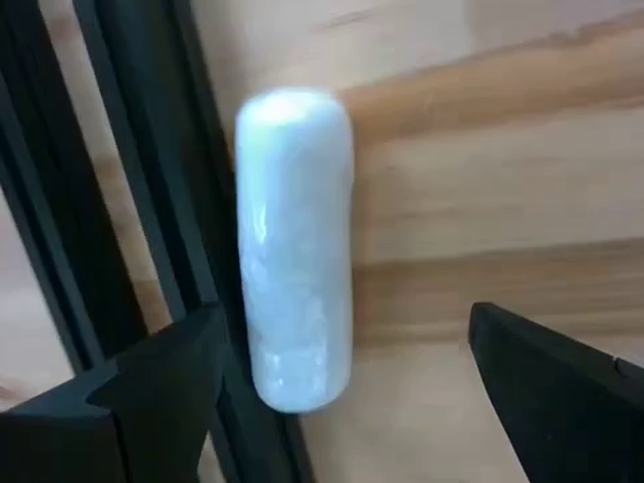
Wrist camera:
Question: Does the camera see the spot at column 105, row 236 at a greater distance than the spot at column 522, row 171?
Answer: Yes.

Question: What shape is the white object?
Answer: It is a long cylinder with rounded edges at its ends.

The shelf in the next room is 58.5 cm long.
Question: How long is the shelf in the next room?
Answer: The shelf in the next room is 58.5 cm long.

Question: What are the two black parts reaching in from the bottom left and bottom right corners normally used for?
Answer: They are normally used for grasping and holding things.

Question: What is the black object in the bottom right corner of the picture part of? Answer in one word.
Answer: Gripper

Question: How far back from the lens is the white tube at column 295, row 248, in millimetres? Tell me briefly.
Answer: It's 111 mm away.

